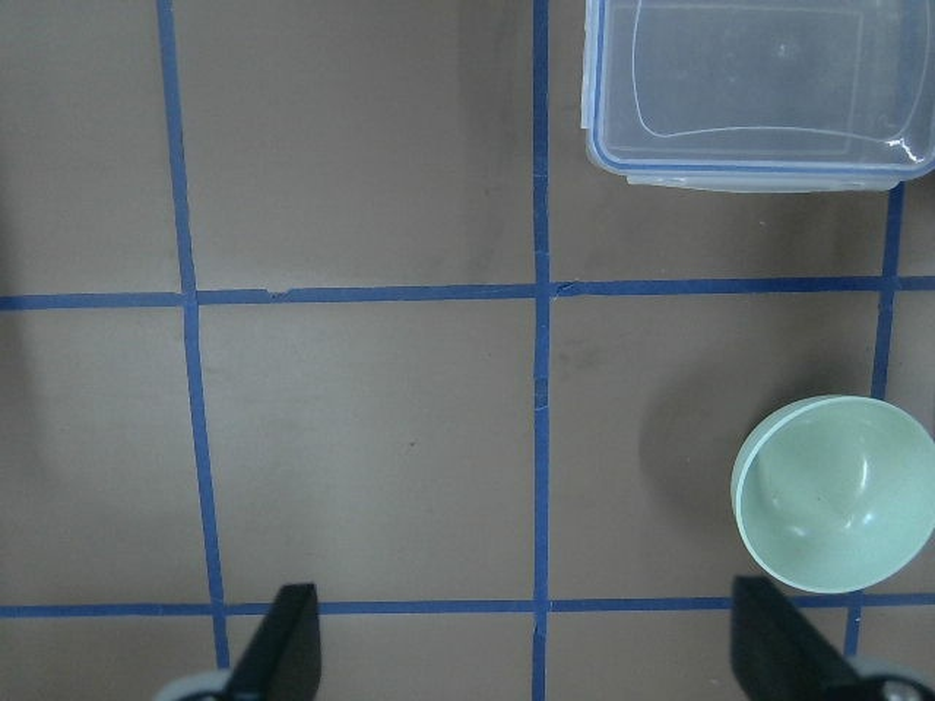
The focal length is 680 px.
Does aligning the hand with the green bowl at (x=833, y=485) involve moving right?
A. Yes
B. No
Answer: A
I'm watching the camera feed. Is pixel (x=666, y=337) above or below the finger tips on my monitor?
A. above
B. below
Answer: A
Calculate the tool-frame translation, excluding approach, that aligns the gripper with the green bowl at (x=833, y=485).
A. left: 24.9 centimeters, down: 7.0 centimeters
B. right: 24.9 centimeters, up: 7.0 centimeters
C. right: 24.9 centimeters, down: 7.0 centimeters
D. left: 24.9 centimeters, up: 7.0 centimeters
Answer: C
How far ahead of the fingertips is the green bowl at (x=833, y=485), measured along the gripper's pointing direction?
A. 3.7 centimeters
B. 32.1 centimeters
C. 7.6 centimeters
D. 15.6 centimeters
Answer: B
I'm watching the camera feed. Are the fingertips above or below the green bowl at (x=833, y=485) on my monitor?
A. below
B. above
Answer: A
